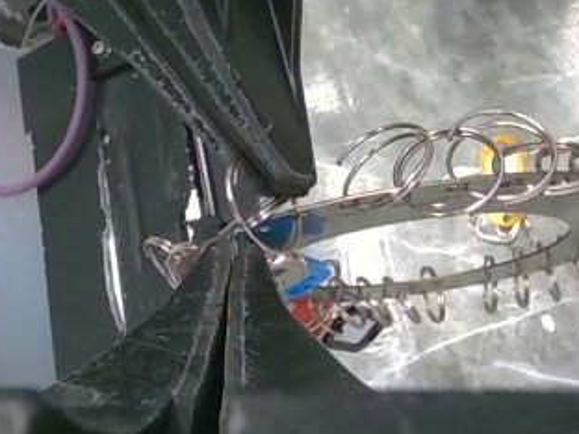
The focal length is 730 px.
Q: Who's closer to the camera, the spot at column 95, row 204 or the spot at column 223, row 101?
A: The spot at column 223, row 101.
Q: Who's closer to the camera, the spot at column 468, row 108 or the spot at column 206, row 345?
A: The spot at column 206, row 345.
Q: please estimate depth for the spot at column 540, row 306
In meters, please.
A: 0.363 m.
